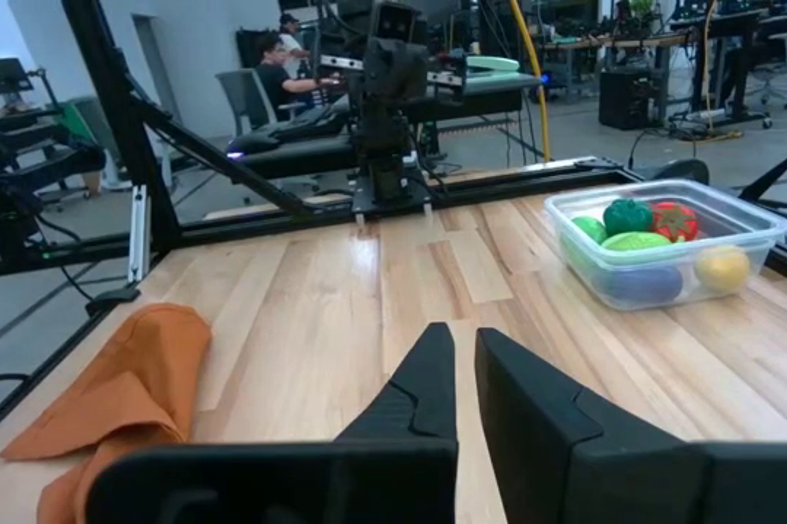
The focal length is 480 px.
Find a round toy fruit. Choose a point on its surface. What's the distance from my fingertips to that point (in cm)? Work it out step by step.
Where the fingertips would meet: pixel (457, 346), depth: about 10.9 cm
Round toy fruit: pixel (675, 217), depth: about 49.5 cm
Ahead = object depth - fingertip depth = 49.5 - 10.9 = 38.6 cm
Right of the fingertips: about 26.7 cm
Down from the fingertips: about -7.0 cm
Straight-line distance = sqrt(ahead^2 + right^2 + down^2) = sqrt(38.6^2 + 26.7^2 + (-7.0)^2) = 47.5 cm
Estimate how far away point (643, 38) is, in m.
3.975
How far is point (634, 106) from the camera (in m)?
4.291
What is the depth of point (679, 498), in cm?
3.9
